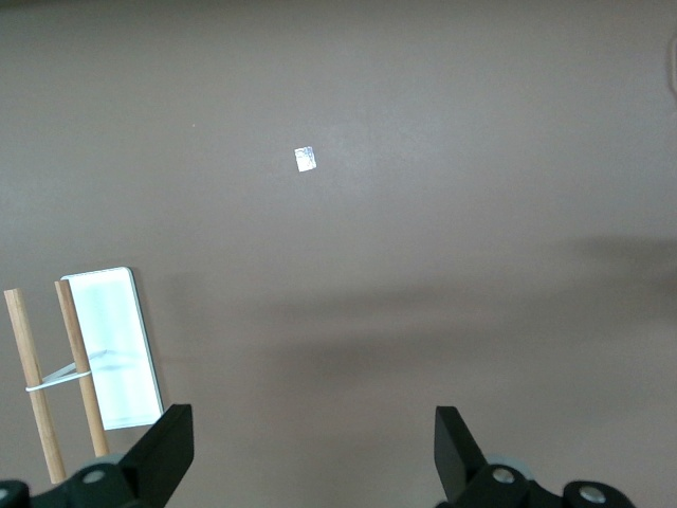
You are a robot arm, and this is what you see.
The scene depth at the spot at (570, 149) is 53.5 cm.
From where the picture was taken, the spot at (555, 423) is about 58.2 cm away.
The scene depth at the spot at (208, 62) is 54.7 cm.
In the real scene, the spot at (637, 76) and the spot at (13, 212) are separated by 87.2 cm, point to point.
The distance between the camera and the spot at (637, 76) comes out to 52.0 cm.
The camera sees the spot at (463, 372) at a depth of 58.0 cm.
